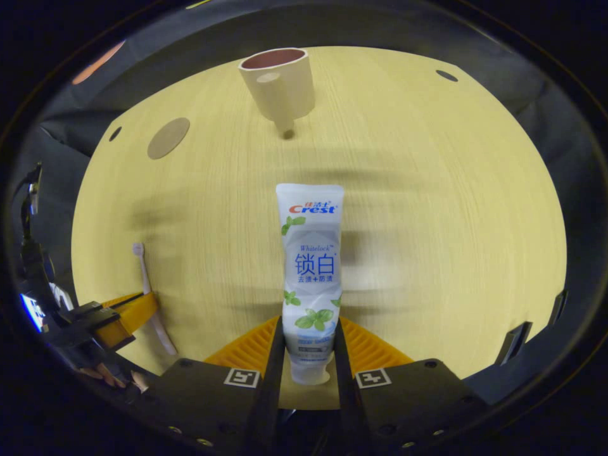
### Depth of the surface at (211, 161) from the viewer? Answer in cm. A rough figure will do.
The surface at (211, 161) sits about 19 centimetres away.

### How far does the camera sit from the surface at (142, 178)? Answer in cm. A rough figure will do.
21 centimetres.

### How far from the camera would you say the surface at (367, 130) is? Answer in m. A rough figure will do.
Somewhere near 0.18 metres.

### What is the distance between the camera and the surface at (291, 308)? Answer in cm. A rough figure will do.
Maybe 11 centimetres.

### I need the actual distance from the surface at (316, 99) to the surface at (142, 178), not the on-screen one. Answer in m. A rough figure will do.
Just about 0.26 metres.

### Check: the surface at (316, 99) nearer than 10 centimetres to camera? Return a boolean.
False

